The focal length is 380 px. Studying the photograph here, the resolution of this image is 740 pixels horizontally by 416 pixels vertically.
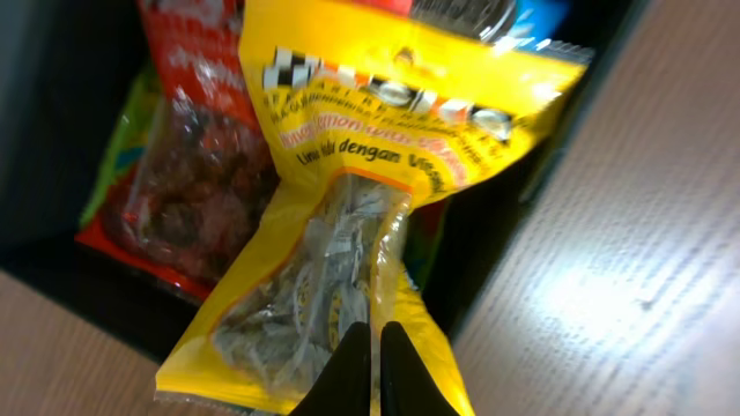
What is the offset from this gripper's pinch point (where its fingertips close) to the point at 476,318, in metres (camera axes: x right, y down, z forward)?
(0.057, 0.026, 0.108)

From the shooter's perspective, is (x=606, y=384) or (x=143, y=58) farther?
(x=606, y=384)

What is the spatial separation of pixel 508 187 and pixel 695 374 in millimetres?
157

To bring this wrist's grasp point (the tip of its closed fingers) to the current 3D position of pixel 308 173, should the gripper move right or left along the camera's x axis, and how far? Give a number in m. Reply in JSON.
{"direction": "left", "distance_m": 0.024}

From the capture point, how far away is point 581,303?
7.64 inches

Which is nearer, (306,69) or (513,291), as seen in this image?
(306,69)

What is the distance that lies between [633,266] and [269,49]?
19.6 cm

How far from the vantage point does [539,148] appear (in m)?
0.12

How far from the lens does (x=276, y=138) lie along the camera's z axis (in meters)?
0.14

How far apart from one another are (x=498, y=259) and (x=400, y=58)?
69 mm

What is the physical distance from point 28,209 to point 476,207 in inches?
7.68

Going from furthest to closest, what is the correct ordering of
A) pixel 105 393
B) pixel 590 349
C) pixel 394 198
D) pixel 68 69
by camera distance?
1. pixel 105 393
2. pixel 590 349
3. pixel 68 69
4. pixel 394 198

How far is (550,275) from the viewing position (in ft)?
0.64

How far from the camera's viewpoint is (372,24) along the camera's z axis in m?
0.11

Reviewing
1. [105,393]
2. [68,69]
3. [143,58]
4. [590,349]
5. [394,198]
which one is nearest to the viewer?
[394,198]

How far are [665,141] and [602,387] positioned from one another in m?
0.13

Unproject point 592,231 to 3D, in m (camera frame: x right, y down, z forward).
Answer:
(0.112, 0.012, 0.190)

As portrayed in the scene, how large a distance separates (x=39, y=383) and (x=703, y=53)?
431 mm

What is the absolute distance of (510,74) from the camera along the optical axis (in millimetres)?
110

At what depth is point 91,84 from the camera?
0.16 metres

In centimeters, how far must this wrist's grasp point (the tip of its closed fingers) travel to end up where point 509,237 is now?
5.5

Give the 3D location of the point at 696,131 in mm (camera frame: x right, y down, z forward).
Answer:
(155, -37, 178)

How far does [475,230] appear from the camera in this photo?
0.16 m

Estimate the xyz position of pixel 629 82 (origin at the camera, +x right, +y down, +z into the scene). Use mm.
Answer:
(124, -61, 180)

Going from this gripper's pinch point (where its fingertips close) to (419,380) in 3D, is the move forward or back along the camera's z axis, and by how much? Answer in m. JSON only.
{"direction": "back", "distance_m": 0.031}

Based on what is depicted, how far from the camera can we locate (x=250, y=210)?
16.9 cm

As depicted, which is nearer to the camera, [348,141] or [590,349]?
[348,141]
